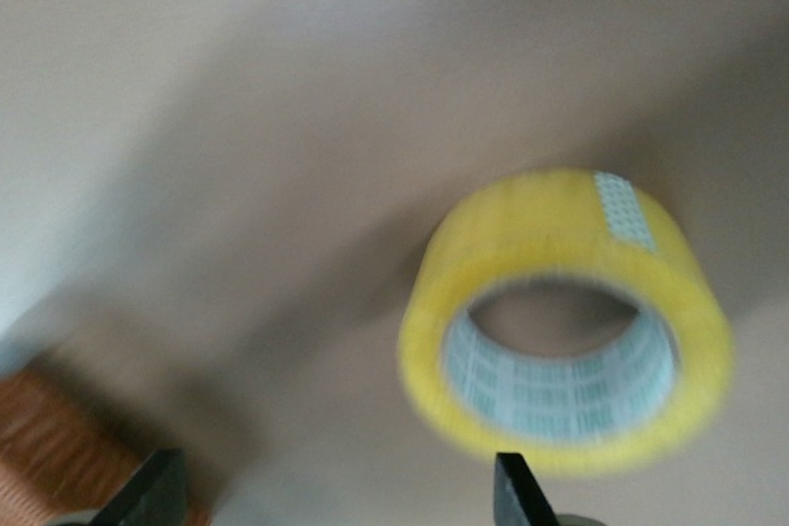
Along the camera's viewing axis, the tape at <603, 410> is 209 mm out.
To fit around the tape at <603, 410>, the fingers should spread 110 mm.
